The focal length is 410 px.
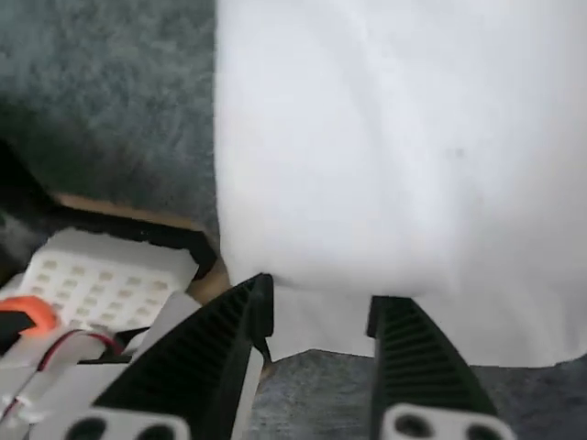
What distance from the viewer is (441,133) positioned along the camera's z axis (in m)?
0.12

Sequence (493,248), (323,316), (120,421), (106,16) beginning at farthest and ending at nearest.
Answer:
(323,316) > (493,248) > (106,16) > (120,421)

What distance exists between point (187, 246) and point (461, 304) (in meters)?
0.11

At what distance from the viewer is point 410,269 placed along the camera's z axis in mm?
149

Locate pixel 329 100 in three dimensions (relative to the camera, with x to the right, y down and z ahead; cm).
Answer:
(0.8, -3.5, 12.1)

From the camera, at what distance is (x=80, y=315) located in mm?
164

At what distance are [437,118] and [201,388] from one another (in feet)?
0.31

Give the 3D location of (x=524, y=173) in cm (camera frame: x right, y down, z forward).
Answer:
(6.7, -1.4, 12.5)

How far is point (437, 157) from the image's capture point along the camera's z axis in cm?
12.6

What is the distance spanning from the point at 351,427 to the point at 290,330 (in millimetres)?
78

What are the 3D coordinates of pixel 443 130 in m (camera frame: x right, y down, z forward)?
(0.042, -0.026, 0.122)

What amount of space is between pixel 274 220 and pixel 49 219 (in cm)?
8.8

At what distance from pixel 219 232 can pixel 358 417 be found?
12.2 centimetres

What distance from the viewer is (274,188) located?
140 millimetres

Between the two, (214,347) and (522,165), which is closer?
(214,347)

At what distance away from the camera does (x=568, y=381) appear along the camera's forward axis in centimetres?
17.1

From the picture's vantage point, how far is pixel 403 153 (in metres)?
0.13

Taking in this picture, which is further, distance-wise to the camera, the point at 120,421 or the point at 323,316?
the point at 323,316

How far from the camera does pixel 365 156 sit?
0.424 feet

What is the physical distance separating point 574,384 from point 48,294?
0.21m

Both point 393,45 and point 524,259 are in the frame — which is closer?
point 393,45

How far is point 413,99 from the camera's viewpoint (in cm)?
11.8

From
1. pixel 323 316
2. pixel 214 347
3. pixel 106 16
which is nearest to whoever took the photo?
pixel 214 347
